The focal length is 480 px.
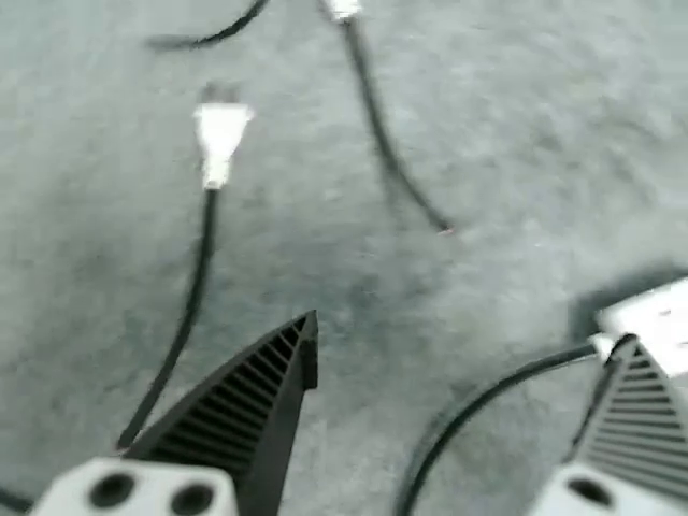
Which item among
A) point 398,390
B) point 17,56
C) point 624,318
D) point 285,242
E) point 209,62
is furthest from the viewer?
point 17,56

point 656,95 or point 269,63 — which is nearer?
point 656,95

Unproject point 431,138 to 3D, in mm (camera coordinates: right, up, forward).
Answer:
(41, 56, 225)

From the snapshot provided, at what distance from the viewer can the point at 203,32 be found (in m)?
0.26

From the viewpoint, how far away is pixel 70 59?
269 millimetres

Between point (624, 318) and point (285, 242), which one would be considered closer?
point (624, 318)

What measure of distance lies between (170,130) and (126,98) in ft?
0.11

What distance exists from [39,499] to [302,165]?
200mm

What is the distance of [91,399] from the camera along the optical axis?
231 millimetres

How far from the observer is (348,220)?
224mm

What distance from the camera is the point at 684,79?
0.688ft

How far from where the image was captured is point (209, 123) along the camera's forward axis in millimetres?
246

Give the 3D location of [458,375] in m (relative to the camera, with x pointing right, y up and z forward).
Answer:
(0.048, -0.049, 0.205)

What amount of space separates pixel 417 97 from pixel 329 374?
13.5 cm

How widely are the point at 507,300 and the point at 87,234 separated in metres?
0.20

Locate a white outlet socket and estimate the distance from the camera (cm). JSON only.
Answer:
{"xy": [655, 318], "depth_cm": 18.0}

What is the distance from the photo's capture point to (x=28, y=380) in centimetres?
23.8

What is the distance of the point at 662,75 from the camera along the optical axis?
0.694ft

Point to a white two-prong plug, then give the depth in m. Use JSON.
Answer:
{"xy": [219, 134], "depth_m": 0.243}
